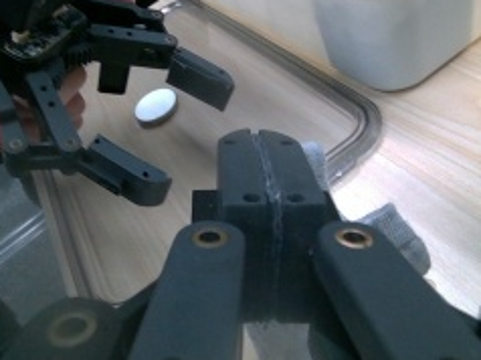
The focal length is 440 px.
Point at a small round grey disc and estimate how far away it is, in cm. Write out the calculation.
Pixel: (158, 104)
Opposite edges: (136, 117), (175, 97)
Apparent size = √((175 - 136)² + (117 - 97)²) = 44 px
Real size ≈ 3.5 cm
Depth = focal length × real size / apparent size = 440 × 3.5 / 44 = 35.0 cm
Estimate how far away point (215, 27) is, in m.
0.40
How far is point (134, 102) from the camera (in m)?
0.37
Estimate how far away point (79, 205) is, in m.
0.30
